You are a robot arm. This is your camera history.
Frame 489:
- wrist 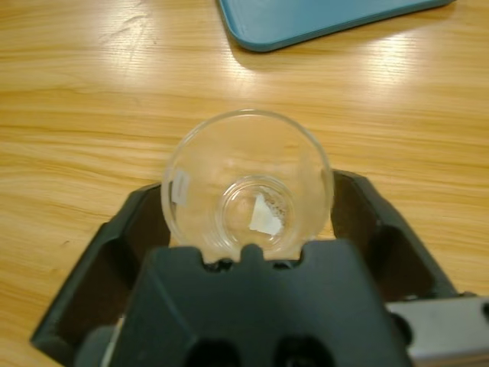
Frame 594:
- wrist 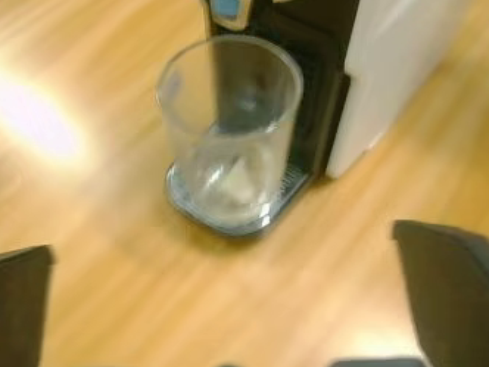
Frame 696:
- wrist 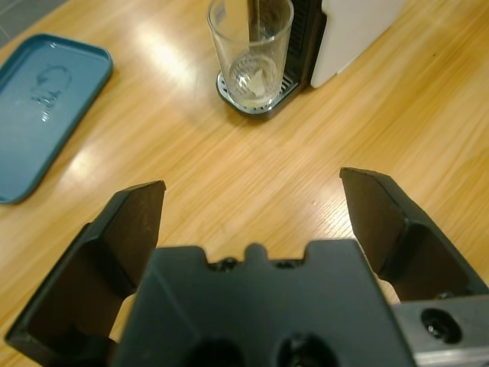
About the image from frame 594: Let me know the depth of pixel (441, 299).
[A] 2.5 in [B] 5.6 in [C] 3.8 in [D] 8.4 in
C
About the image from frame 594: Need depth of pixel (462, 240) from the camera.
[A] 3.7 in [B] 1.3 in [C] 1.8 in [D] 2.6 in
A
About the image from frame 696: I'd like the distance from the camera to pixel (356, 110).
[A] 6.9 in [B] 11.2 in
B
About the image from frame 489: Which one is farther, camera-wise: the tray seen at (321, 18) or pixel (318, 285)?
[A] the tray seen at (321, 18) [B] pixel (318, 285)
A
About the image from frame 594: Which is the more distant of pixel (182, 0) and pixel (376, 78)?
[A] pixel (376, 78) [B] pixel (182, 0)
B
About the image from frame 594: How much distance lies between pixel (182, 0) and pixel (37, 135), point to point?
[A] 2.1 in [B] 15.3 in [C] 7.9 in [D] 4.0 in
C
